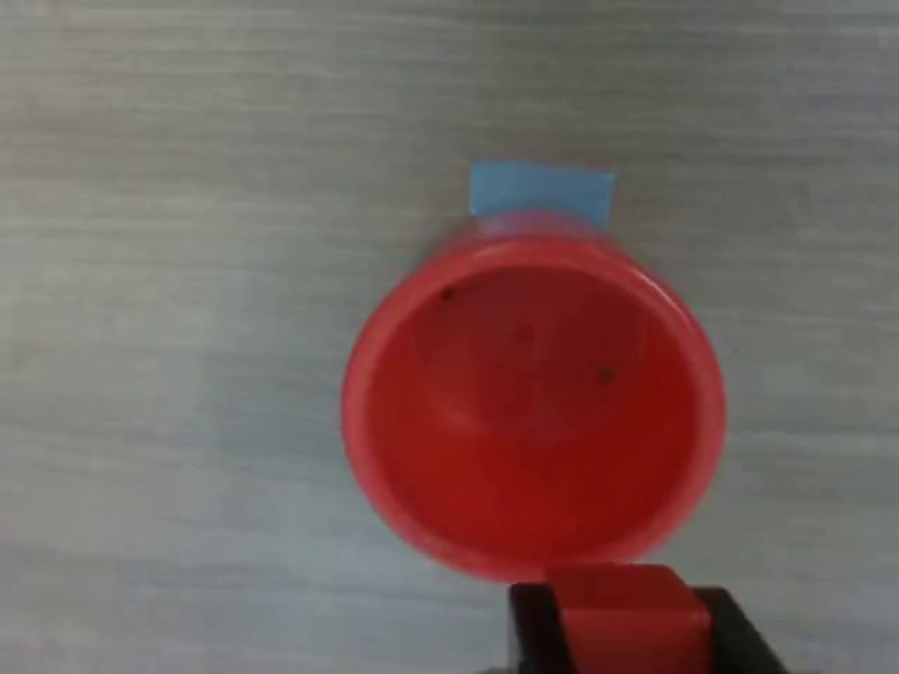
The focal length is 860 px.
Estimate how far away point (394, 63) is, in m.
0.259
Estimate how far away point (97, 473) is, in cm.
31.7
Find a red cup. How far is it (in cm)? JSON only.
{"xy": [535, 392], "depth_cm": 28.3}
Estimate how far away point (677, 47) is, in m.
0.252
